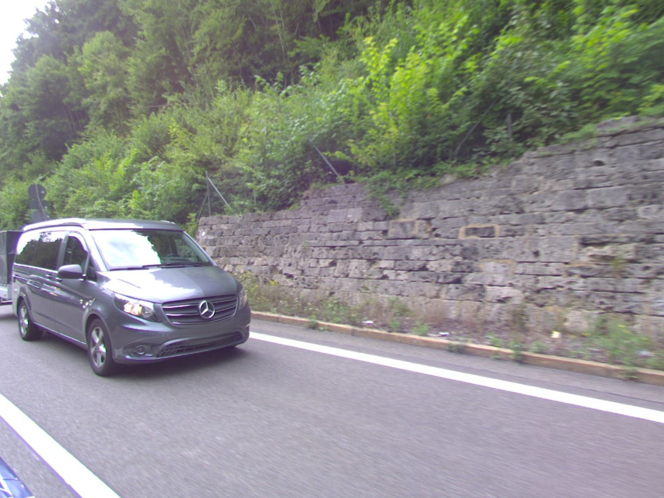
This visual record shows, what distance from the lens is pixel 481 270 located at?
6974 millimetres

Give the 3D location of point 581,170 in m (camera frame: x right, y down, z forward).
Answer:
(3.63, -1.11, 6.32)

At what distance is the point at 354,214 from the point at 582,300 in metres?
4.53

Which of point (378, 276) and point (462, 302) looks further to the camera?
point (378, 276)

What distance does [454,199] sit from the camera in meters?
7.60

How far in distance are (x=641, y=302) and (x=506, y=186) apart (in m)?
2.49

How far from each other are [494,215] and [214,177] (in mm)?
10911

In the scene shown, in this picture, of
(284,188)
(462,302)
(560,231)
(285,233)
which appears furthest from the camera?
(284,188)

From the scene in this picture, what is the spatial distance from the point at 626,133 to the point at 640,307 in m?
2.36

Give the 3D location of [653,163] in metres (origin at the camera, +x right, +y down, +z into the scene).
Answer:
(4.27, -1.10, 5.75)

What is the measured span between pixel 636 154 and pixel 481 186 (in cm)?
218

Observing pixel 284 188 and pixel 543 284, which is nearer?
pixel 543 284

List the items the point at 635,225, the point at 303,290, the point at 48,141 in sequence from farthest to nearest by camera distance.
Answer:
the point at 48,141, the point at 303,290, the point at 635,225

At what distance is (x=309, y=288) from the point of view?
9287 millimetres

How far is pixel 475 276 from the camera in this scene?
276 inches

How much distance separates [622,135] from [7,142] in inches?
2762

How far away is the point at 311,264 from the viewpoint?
9540mm

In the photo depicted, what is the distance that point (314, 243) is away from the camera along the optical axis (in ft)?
31.6

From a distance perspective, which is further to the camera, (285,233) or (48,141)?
(48,141)

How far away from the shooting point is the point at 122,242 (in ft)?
27.8

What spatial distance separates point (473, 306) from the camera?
6668 millimetres

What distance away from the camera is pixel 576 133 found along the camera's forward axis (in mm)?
6627

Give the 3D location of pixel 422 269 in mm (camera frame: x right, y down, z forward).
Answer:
(1590, 338, 7675)
